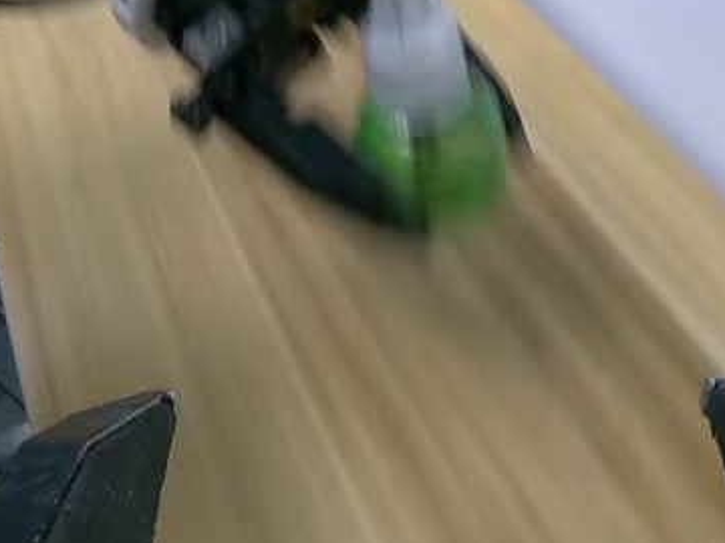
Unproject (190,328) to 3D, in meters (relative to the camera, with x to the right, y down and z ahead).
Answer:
(-0.070, 0.024, 0.320)

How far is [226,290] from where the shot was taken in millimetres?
330

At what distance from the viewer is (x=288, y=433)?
284mm

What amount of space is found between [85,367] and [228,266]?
0.071 m

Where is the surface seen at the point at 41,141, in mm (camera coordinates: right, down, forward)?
(-162, -65, 404)

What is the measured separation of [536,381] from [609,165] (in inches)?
4.66

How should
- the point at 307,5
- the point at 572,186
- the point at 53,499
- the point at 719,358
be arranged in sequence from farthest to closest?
the point at 572,186 > the point at 719,358 > the point at 307,5 > the point at 53,499

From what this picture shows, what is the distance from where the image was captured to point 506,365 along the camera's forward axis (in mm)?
292

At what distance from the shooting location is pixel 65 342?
323mm

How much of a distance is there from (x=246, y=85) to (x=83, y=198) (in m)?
0.177

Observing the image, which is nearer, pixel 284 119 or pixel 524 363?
pixel 284 119

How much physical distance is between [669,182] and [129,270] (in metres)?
0.238

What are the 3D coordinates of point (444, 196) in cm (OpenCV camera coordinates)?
(2.4, -2.1, 22.9)

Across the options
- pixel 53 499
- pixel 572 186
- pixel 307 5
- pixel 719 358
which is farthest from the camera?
pixel 572 186

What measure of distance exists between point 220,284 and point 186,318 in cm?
2.1

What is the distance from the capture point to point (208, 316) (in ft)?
1.058

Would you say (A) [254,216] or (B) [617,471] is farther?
(A) [254,216]

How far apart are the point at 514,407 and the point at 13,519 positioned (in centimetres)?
23.2

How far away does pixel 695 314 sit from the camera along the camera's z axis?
0.976ft

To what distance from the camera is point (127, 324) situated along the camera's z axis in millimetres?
326

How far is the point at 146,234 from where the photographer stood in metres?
0.357

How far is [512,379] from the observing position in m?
0.288
